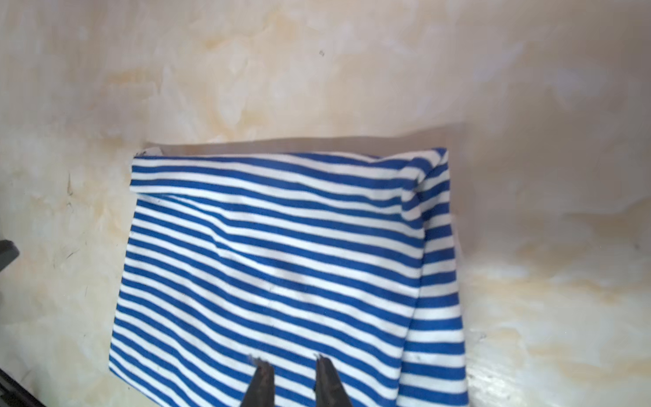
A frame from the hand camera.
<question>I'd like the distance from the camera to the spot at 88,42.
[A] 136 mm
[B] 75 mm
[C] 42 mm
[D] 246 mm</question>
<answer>D</answer>
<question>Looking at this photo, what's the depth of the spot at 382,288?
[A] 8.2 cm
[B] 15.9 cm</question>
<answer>B</answer>
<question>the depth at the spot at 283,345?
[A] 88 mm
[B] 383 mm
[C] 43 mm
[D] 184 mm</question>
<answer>D</answer>
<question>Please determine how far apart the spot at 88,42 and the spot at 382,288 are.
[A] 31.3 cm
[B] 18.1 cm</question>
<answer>A</answer>
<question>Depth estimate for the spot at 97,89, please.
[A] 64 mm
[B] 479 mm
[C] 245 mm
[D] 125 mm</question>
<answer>C</answer>
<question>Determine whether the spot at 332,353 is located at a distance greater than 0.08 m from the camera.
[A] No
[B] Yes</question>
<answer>B</answer>
